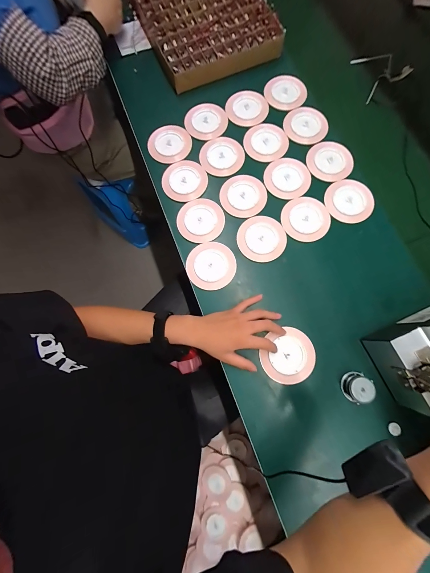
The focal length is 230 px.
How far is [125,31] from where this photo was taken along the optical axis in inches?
24.59

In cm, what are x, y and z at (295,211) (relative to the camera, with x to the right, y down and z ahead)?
(17.1, -16.1, 48.3)

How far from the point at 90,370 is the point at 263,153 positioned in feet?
1.788

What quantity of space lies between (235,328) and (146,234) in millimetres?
978

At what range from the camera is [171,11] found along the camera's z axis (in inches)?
22.59

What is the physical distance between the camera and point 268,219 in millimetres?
479

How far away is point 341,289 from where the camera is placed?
0.464 meters

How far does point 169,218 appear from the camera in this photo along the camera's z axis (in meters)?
0.490

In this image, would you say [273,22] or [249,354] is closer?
[249,354]

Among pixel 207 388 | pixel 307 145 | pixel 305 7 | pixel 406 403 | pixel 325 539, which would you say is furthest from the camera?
pixel 305 7

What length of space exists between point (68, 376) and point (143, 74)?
28.76 inches

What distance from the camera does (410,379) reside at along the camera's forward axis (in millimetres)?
348

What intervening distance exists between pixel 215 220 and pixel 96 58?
474 mm

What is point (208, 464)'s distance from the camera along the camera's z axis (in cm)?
75.9

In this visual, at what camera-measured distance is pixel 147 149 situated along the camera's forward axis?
0.530 metres

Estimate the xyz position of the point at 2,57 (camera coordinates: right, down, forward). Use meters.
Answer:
(-0.410, -0.443, 0.436)

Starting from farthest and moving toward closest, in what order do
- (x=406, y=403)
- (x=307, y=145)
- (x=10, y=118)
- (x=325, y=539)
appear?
(x=10, y=118)
(x=307, y=145)
(x=406, y=403)
(x=325, y=539)

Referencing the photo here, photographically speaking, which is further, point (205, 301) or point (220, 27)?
point (220, 27)

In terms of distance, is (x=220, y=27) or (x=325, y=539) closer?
(x=325, y=539)

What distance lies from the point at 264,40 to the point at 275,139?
10.09 inches

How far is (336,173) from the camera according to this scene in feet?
1.640

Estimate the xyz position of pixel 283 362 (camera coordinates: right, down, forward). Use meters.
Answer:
(0.128, 0.143, 0.423)

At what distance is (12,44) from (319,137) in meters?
0.646
